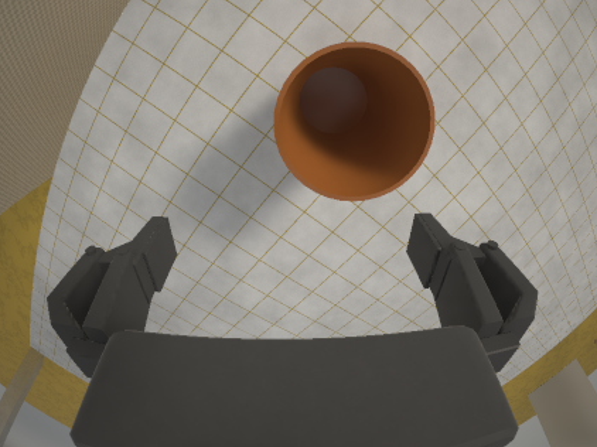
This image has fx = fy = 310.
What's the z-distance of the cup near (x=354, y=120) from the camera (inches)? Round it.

~10in.

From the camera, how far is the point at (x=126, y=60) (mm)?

~216mm.

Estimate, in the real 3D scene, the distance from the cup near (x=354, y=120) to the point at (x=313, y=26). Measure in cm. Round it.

~9cm.

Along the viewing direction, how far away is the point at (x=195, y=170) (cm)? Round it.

~27cm.

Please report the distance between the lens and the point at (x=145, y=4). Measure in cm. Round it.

~19cm.

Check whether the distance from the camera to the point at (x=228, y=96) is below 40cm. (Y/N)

Y.

